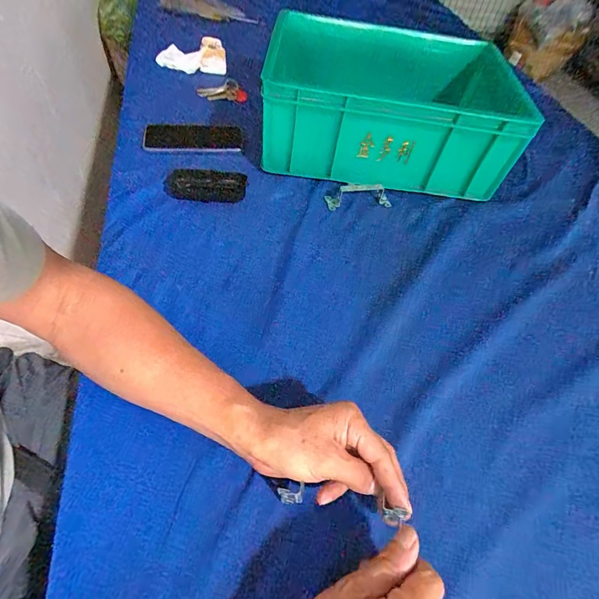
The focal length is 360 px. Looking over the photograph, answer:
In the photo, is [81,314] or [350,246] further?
[350,246]

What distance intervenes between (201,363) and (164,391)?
0.04m

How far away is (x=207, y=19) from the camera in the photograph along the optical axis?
93.3 cm

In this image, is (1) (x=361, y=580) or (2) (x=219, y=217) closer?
(1) (x=361, y=580)

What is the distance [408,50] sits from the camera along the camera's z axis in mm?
778

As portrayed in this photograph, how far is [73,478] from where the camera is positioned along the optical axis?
326 millimetres

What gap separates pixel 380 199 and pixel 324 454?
0.44 meters

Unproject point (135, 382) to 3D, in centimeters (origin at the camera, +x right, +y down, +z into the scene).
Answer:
(-15.1, 7.6, 33.4)

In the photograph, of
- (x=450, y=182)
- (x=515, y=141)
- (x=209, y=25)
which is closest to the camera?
(x=515, y=141)

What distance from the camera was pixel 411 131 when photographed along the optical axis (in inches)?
21.11

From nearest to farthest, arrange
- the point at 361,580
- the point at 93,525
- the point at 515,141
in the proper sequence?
the point at 361,580 < the point at 93,525 < the point at 515,141

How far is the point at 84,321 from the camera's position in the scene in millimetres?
337

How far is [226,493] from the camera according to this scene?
342 mm

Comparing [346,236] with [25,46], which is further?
[25,46]

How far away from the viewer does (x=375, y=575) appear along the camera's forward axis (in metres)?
0.25

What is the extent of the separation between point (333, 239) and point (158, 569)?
46.7 cm

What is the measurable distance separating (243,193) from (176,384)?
0.37 metres

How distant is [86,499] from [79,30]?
1419 mm

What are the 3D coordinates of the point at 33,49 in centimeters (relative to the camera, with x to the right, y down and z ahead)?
(-73.4, -68.9, 100.4)

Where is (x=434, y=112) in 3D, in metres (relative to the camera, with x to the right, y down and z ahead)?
(0.185, -0.257, 0.500)

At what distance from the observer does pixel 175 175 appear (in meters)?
0.59

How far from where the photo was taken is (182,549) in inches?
12.53

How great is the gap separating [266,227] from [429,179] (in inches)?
11.01
